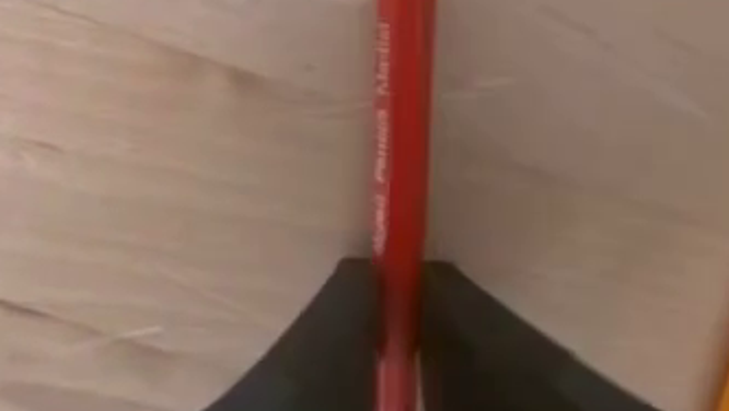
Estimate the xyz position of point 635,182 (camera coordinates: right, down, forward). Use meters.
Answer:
(0.037, -0.003, 0.098)

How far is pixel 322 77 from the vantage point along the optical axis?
9.2cm

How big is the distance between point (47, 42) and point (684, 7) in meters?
0.082

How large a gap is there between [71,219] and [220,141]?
0.024 m

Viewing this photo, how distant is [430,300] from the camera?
0.304ft

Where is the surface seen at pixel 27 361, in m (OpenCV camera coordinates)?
(-0.049, 0.023, 0.103)

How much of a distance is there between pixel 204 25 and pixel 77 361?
0.173 feet

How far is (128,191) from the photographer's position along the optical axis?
0.095m

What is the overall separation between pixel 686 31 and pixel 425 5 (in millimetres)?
35

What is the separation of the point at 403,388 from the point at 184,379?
0.105ft

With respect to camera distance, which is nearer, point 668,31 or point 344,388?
point 344,388

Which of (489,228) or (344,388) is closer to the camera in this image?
(344,388)

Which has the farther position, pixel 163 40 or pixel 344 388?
pixel 163 40

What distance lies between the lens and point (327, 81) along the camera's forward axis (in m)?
0.092

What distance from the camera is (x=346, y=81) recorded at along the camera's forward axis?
3.62 inches

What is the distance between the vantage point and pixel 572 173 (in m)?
0.097

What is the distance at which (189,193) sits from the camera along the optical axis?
0.096m

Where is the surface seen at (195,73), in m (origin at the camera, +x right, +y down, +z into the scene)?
(-0.022, -0.017, 0.091)

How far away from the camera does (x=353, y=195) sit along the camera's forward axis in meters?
0.097

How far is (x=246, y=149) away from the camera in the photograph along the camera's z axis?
0.094m
